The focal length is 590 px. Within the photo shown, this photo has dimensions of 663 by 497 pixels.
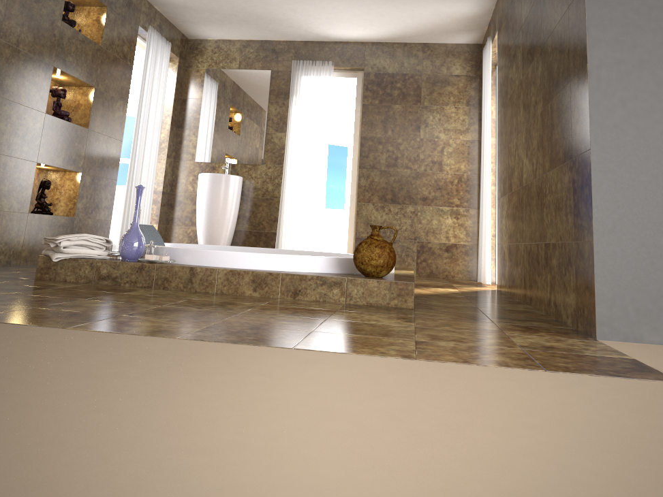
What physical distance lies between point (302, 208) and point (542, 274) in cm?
344

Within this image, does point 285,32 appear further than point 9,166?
Yes

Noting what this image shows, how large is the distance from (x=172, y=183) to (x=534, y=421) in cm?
586

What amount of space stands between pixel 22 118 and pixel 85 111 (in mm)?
855

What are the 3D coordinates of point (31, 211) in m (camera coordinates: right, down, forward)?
(-2.34, -0.29, 4.65)

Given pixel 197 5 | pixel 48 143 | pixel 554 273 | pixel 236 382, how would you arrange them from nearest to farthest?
1. pixel 236 382
2. pixel 554 273
3. pixel 48 143
4. pixel 197 5

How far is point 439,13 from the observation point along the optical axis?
5283 millimetres

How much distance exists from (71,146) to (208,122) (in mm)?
2103

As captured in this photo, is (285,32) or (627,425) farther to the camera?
(285,32)

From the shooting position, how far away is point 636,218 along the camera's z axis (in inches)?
89.7

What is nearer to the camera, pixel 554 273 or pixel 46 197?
pixel 554 273

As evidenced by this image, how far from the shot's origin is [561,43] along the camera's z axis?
2.70 meters

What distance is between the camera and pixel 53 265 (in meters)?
3.25

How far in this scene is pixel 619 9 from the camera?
2.27m

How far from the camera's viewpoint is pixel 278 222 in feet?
20.7

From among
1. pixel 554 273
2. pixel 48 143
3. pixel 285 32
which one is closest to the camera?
pixel 554 273

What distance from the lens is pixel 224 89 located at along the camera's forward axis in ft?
21.1

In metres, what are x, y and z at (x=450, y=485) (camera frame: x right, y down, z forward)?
(0.15, 0.29, 0.84)

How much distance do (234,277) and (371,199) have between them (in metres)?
3.30

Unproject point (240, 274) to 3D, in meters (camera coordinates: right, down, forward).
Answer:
(-0.47, 0.13, 3.12)

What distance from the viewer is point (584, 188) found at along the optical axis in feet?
7.86

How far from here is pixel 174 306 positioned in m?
2.50

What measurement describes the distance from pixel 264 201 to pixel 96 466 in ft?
18.5
